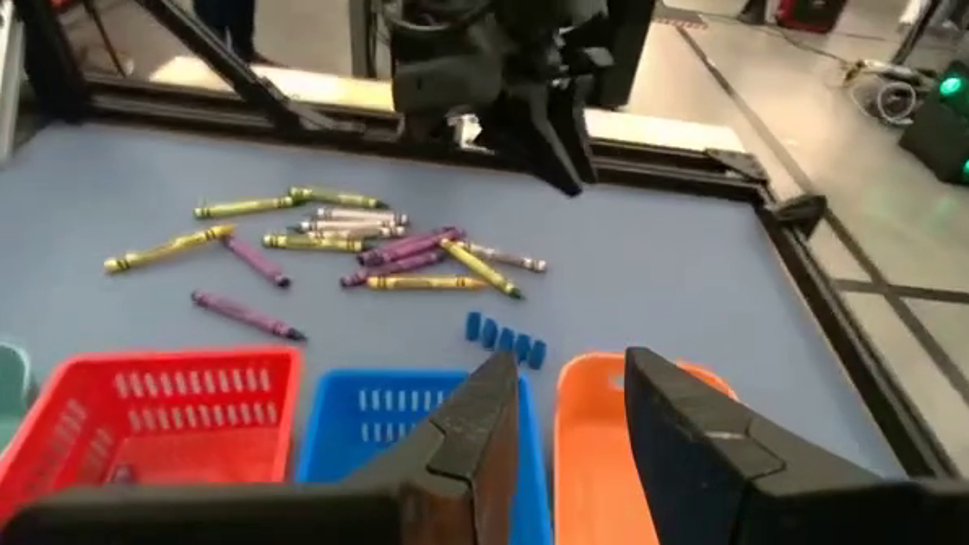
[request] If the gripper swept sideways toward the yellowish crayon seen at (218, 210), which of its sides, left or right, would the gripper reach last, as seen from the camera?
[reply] left
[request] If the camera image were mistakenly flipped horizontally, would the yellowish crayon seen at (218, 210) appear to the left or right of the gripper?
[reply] right
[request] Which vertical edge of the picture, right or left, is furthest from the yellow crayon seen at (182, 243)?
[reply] right
